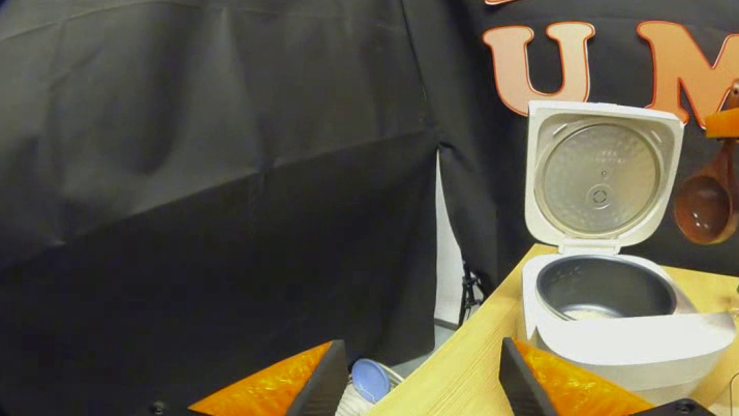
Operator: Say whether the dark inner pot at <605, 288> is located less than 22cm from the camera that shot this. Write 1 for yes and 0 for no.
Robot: 0
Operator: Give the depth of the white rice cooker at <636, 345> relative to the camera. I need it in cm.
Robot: Approx. 20.5cm
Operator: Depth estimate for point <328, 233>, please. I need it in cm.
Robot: Approx. 76.2cm
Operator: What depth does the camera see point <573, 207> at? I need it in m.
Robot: Approx. 0.444m
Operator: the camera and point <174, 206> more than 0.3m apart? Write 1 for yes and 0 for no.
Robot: 1
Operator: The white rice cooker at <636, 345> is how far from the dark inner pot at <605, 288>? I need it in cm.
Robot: Approx. 26.6cm
